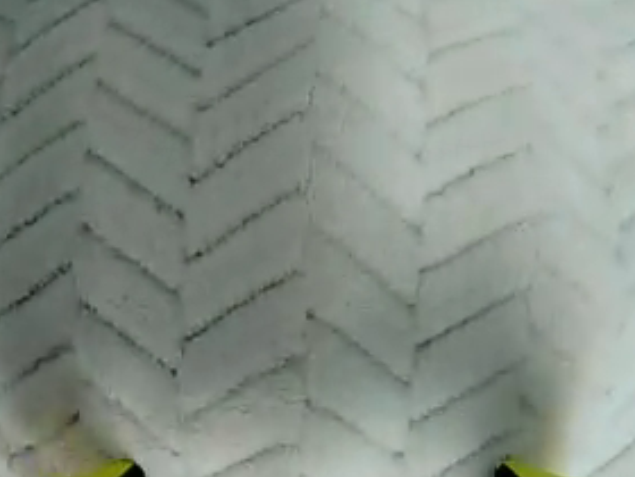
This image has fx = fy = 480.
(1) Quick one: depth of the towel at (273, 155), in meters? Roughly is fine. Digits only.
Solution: 0.10
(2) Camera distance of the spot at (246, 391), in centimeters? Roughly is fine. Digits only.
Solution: 10
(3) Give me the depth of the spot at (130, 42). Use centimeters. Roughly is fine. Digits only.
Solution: 11
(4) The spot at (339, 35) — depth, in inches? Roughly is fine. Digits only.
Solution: 4
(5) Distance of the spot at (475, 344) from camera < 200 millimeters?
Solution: Yes.
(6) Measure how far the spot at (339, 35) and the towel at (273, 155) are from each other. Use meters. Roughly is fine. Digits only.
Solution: 0.03
